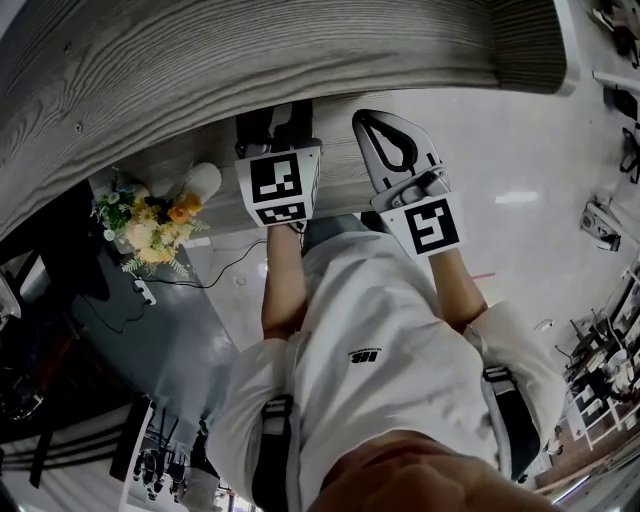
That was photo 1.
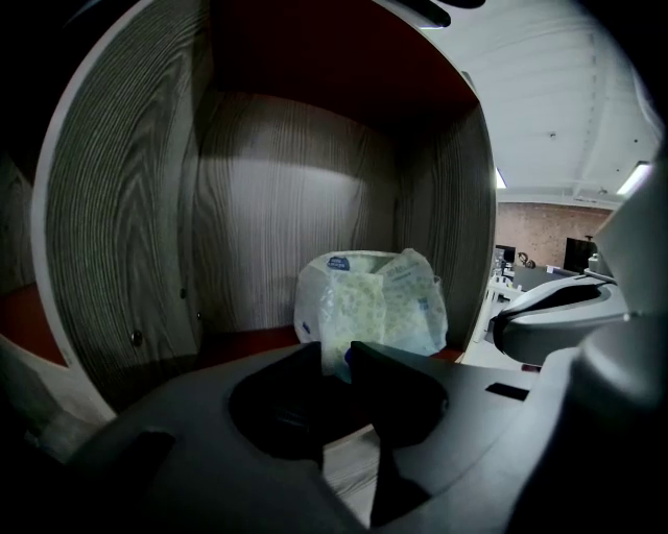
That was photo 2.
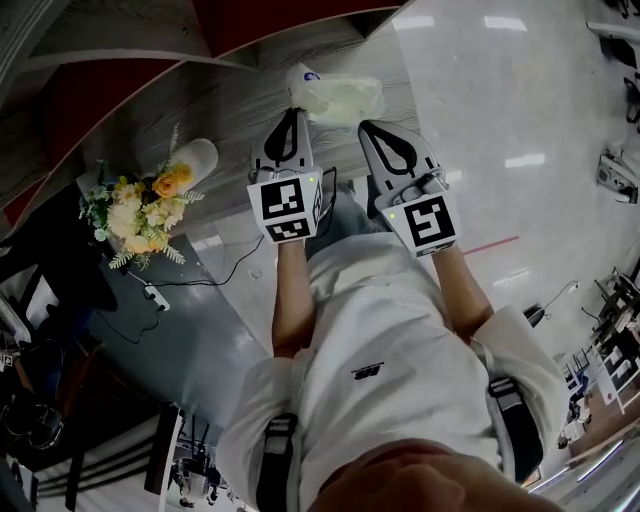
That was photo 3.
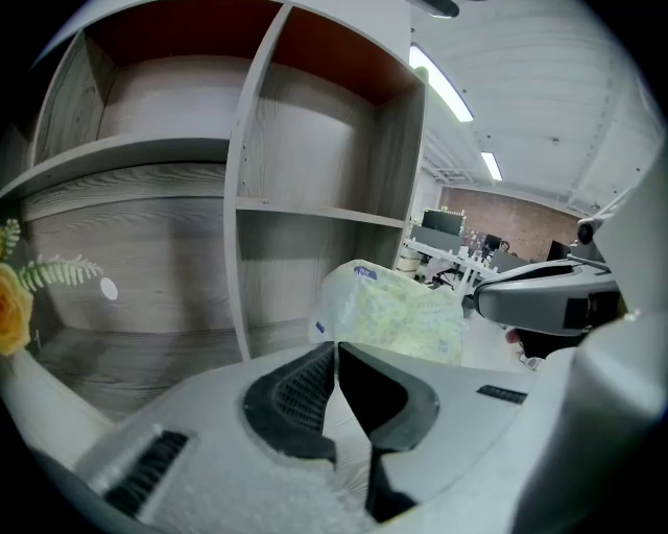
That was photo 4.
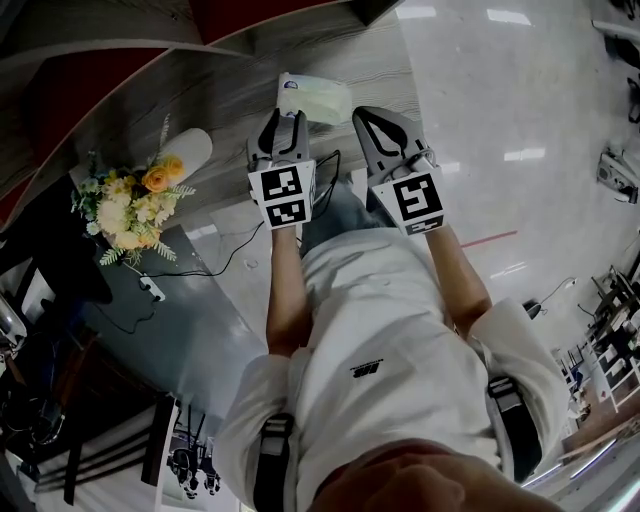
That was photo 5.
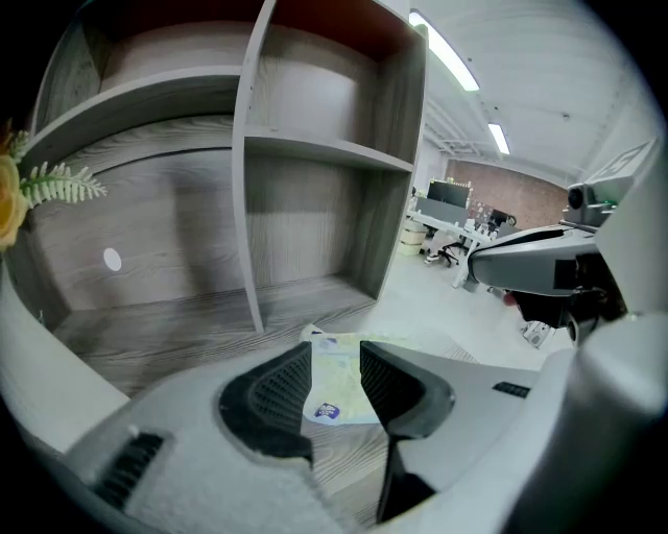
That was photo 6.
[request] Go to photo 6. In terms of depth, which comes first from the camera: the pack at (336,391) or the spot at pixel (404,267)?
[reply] the pack at (336,391)
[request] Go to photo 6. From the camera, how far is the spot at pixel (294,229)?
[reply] ~318 millimetres
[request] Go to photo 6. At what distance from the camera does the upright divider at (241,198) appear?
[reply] ~141 millimetres
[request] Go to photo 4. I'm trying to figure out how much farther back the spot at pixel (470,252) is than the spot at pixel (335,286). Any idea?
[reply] ~1524 millimetres
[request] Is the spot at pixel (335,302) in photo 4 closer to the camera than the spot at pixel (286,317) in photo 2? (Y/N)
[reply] Y
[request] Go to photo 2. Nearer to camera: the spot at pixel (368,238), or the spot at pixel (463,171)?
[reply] the spot at pixel (463,171)
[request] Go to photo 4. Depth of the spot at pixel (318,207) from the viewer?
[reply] ~171 millimetres
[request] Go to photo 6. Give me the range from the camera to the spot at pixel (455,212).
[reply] ~1631 millimetres
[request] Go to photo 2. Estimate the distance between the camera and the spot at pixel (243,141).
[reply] ~116 millimetres
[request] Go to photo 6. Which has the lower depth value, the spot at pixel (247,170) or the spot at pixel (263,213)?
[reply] the spot at pixel (247,170)
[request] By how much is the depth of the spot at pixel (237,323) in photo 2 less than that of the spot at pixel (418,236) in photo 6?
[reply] 2261 millimetres
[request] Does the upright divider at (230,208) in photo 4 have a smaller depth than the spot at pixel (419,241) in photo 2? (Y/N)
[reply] Y
